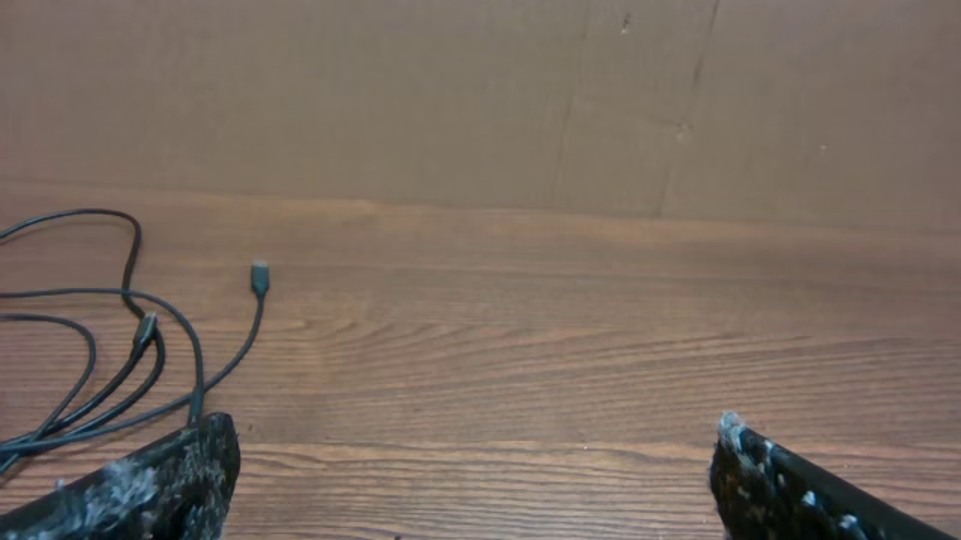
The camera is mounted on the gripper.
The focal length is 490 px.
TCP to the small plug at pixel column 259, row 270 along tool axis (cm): 30.4
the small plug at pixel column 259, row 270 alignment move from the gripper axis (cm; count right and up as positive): (-19.1, -11.1)
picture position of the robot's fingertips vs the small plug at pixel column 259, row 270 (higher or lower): lower
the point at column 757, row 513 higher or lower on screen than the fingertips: lower
